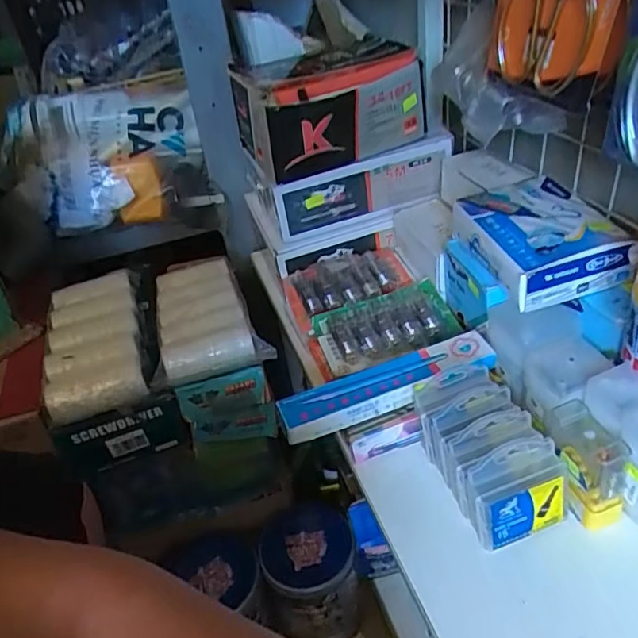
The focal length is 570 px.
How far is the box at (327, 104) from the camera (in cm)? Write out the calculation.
Edges: (238, 127), (423, 95)
Actual size ≈ 22.2 cm
Size in pixels = sqrt((423 - 238)^2 + (127 - 95)^2) = 188 px
Distance from the camera = focal length * actual size / size in pixels = 570 * 22.2 / 188 = 67.3 cm
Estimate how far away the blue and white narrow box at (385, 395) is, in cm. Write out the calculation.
Edges: (281, 425), (492, 349)
Actual size ≈ 20.5 cm
Size in pixels = sqrt((492 - 281)^2 + (425 - 349)^2) = 224 px
Distance from the camera = focal length * actual size / size in pixels = 570 * 20.5 / 224 = 52.2 cm
